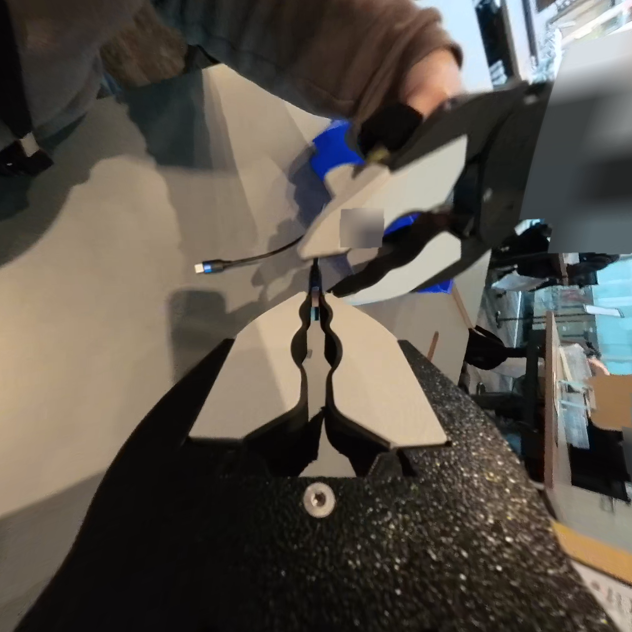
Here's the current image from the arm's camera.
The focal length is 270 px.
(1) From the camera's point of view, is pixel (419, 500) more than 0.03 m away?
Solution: Yes.
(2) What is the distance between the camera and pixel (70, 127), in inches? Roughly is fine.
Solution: 8 in.
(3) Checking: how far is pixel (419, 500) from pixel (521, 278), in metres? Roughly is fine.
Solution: 3.74 m.
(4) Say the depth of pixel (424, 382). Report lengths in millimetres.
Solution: 79 mm.
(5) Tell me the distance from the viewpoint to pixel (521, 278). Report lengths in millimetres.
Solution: 2977 mm.
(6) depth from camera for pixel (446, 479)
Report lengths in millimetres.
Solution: 57 mm.
